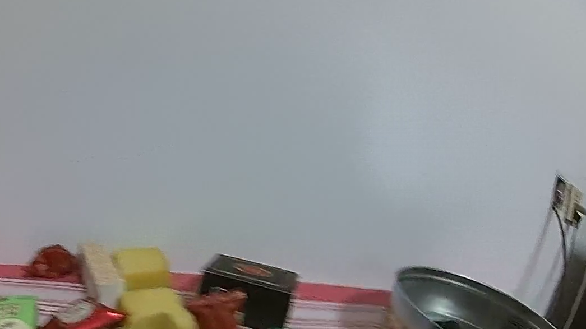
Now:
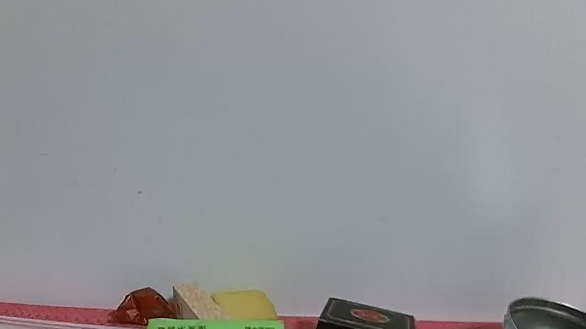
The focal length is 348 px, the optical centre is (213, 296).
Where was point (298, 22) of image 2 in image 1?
[214, 5]
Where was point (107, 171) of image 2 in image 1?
[27, 137]
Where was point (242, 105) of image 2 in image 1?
[151, 79]
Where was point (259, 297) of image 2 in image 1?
[156, 253]
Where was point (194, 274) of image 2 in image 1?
[99, 232]
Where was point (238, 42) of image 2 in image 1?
[155, 22]
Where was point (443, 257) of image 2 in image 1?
[338, 224]
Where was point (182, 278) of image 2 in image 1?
[87, 236]
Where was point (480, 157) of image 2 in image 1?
[382, 134]
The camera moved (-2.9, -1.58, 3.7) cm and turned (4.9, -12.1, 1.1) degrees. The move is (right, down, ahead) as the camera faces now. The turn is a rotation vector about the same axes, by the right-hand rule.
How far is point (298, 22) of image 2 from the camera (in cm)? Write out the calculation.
Same point in image 1: (214, 5)
Lens distortion: too large to triangulate
Estimated depth ≈ 26.0 cm
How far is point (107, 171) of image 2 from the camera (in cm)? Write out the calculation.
Same point in image 1: (27, 137)
Lens distortion: too large to triangulate
Estimated depth ≈ 34.0 cm
